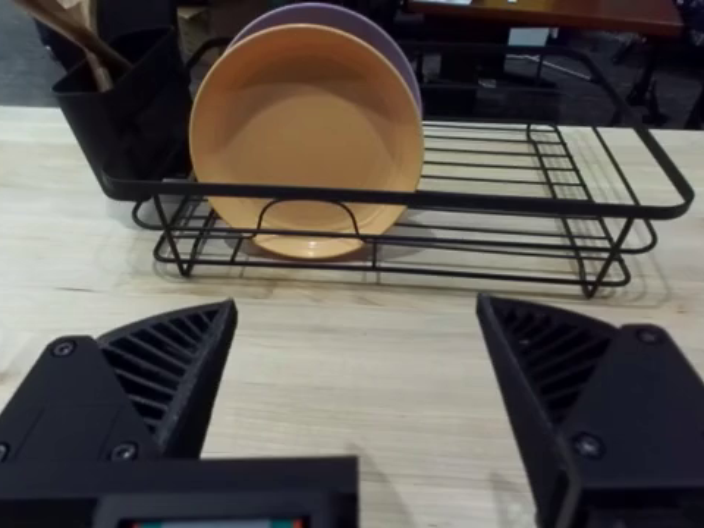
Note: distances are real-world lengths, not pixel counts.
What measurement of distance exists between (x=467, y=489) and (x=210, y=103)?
1.004 ft

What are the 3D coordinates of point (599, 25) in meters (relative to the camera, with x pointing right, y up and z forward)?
(0.626, 0.605, 1.351)

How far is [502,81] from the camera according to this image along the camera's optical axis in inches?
127.27

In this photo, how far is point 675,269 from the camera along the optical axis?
42.7cm

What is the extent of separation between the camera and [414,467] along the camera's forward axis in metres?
0.30

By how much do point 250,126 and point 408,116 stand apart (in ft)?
0.40

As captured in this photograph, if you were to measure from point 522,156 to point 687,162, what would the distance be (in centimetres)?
17.0

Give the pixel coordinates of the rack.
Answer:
[549,191]

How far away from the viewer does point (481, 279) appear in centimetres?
41.6

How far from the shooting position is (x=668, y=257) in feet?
1.44

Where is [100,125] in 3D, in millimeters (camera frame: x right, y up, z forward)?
(-185, 102, 392)

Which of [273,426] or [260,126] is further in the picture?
[260,126]

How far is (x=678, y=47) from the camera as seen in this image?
10.573ft

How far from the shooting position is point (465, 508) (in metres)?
0.28

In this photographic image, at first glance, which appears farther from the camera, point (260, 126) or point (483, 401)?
point (260, 126)

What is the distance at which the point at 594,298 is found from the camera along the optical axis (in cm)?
40.2

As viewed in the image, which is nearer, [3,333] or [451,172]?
[3,333]

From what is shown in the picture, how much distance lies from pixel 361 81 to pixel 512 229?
0.604ft
